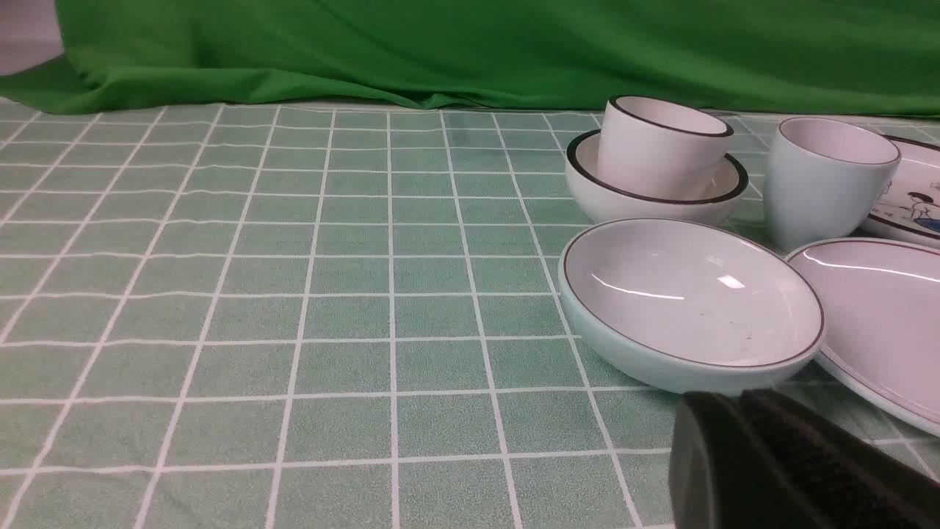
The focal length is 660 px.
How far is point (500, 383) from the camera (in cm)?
32.1
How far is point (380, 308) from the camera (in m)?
0.36
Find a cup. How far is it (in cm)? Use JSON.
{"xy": [827, 200], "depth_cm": 40.5}
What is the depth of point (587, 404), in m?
0.31
